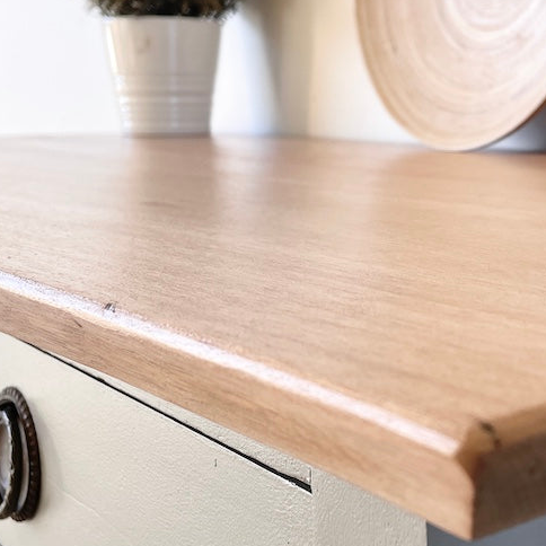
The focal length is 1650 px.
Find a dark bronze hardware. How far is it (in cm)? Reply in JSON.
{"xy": [12, 458], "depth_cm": 73.3}
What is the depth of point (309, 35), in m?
1.473
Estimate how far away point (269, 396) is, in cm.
47.1
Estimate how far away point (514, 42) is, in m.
1.166
